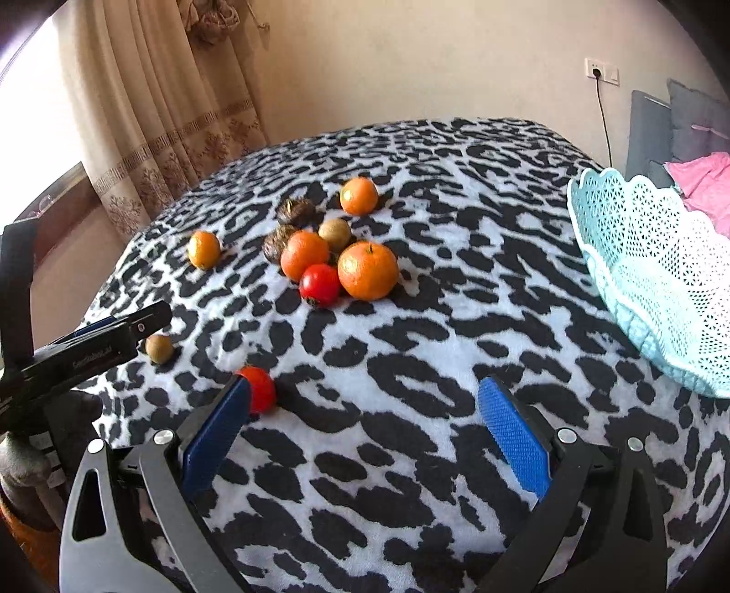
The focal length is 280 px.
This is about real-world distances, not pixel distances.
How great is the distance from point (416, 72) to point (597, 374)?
1.150m

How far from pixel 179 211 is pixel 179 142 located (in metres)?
0.560

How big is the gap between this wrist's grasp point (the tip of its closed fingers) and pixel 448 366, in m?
0.050

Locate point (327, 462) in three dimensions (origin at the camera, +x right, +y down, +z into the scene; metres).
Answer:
(-0.017, 0.080, 0.121)

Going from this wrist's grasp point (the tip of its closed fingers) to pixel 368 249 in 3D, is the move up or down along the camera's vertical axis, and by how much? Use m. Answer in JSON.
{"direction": "up", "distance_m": 0.068}

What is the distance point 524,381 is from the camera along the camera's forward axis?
128 millimetres

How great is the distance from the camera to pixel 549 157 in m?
0.283

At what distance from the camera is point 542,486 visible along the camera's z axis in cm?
5.1

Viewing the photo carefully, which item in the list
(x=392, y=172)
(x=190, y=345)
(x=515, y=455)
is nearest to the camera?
(x=515, y=455)

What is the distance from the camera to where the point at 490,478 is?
99 millimetres

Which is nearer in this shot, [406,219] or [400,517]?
[400,517]

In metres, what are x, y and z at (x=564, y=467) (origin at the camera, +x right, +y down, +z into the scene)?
(0.052, 0.043, 0.048)

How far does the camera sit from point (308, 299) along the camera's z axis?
18.6 cm

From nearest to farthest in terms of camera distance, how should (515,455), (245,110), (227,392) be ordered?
(515,455) < (227,392) < (245,110)

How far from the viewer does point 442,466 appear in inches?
4.31

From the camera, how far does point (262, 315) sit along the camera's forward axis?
0.203m

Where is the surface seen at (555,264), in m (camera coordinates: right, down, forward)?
(0.145, -0.026, 0.173)

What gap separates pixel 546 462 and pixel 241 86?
4.731 ft

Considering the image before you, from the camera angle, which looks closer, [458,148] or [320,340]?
[320,340]

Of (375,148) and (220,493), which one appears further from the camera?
(375,148)

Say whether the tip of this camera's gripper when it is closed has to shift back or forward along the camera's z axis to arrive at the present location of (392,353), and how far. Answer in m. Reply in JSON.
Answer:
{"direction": "forward", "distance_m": 0.030}

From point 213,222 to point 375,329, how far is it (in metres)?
0.295

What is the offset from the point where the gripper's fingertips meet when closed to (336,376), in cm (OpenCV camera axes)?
(-1.6, 0.8, 2.8)

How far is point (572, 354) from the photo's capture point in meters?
0.127

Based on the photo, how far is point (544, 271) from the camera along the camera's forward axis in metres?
0.171

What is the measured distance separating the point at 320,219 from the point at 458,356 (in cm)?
19.8

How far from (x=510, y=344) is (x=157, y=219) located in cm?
57.0
